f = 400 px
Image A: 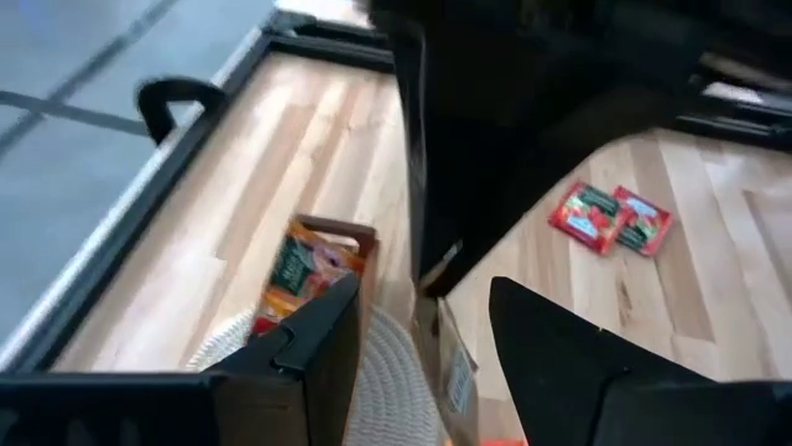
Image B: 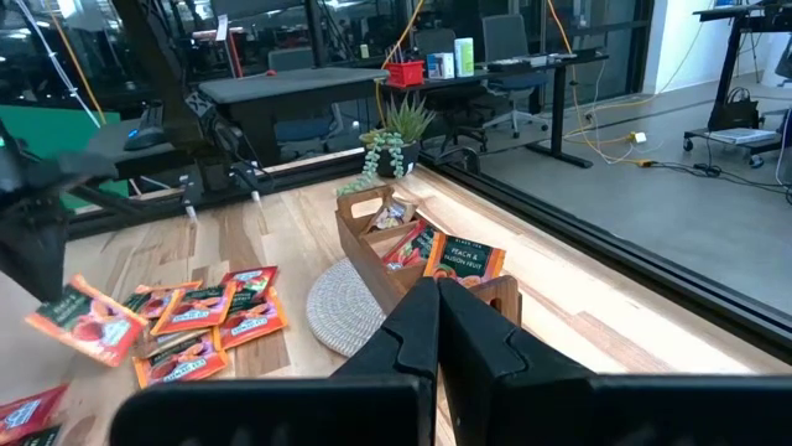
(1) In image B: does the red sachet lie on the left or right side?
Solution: left
